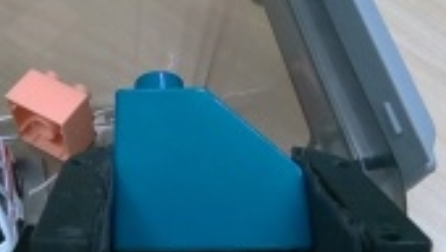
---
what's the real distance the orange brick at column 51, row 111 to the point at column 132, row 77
5.6 cm
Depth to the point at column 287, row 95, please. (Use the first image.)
17.2 cm
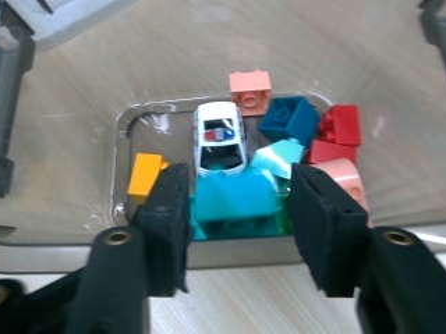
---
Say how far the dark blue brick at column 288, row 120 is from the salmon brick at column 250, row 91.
3.7 cm
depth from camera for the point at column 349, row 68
28.5 cm
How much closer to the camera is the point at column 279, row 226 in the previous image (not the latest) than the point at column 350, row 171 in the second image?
10.8 cm
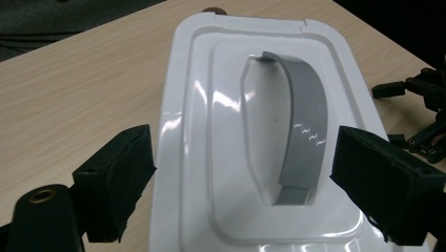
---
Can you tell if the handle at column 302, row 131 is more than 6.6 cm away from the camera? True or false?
true
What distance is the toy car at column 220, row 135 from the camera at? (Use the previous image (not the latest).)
21.5 cm
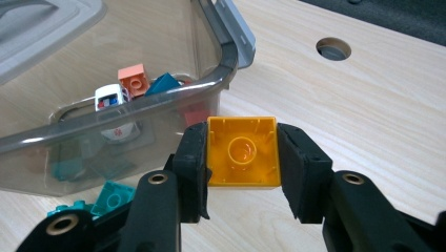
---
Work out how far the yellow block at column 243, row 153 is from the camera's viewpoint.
9.5 cm
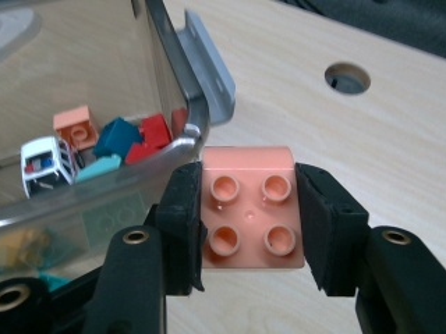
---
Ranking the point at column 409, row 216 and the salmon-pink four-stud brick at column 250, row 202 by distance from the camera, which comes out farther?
the point at column 409, row 216
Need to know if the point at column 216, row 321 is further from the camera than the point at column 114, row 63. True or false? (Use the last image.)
false
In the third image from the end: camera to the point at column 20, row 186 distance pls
25.5 cm
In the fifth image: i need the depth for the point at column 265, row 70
34.2 cm
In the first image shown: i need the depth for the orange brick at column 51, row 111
24.1 cm
